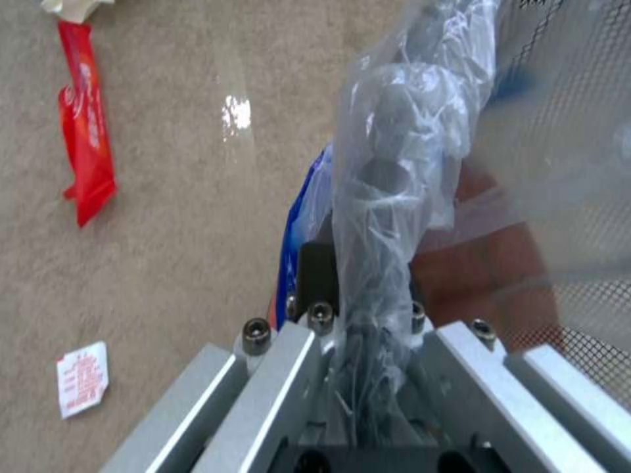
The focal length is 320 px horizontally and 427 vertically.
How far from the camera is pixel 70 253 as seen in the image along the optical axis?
1.233ft

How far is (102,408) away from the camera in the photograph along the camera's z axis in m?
0.339

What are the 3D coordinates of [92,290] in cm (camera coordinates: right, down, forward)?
(-26.0, 4.7, 36.9)

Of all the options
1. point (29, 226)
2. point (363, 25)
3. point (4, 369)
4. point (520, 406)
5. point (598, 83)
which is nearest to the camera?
point (520, 406)

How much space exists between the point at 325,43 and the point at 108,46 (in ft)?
1.075

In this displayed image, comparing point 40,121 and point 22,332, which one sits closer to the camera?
point 22,332

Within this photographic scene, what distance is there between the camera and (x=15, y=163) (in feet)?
1.290

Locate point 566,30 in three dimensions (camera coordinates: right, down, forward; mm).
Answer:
(115, -71, 148)

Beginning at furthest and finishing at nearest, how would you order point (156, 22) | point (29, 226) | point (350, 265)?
point (156, 22) > point (29, 226) > point (350, 265)

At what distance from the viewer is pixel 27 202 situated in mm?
383

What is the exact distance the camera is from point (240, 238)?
418mm

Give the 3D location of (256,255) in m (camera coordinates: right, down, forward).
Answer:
(-0.078, 0.018, 0.416)

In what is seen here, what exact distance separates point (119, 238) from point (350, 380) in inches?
15.44

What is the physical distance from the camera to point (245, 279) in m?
0.405

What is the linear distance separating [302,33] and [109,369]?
455 mm

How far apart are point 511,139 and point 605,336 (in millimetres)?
101

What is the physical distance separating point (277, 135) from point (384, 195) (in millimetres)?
400

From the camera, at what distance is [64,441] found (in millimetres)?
325

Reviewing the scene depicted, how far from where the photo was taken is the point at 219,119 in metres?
0.462

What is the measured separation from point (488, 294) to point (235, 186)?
1.065 ft

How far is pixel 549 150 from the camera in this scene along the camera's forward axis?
0.573ft

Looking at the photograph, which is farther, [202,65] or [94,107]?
[202,65]

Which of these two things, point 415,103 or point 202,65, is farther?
point 202,65
